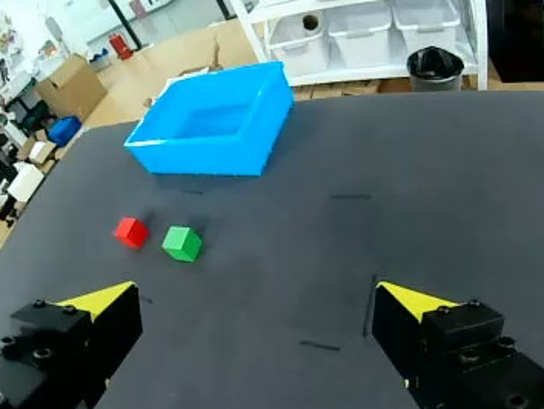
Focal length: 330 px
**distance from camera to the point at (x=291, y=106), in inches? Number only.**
18.7

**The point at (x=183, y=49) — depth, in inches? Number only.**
116.7

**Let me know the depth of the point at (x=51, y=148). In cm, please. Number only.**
268.9

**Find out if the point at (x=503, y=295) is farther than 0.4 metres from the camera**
No

